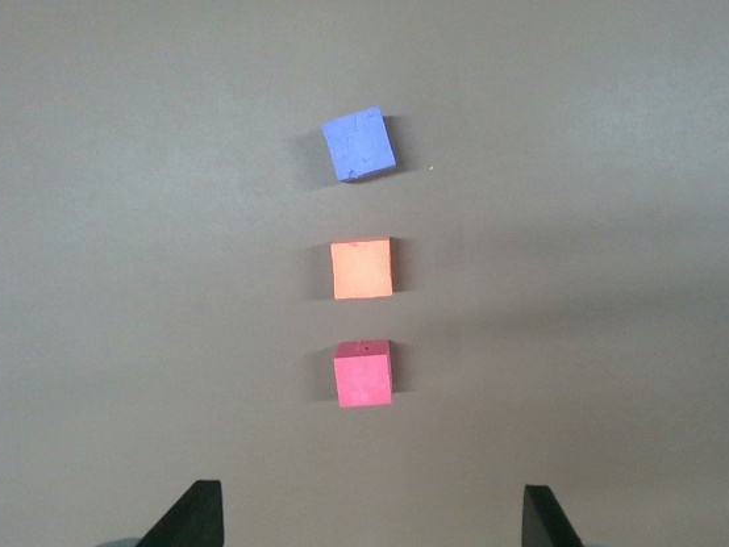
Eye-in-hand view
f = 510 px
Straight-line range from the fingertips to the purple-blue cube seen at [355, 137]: 43.0 cm.
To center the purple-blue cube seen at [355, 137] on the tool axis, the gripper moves 4.0 cm left and 21.6 cm up.
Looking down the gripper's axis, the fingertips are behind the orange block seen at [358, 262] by 38.9 cm.
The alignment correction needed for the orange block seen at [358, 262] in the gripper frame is 4.0 cm left and 9.1 cm up.
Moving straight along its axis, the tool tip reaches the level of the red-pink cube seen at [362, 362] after 40.6 cm.
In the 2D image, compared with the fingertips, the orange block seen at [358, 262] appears higher.
